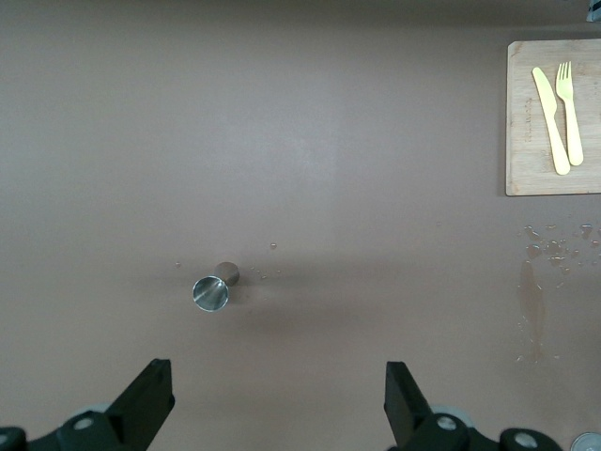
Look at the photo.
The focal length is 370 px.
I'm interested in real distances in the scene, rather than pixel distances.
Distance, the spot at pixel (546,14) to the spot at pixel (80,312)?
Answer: My estimate is 0.87m.
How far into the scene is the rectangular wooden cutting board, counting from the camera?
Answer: Depth: 0.57m.
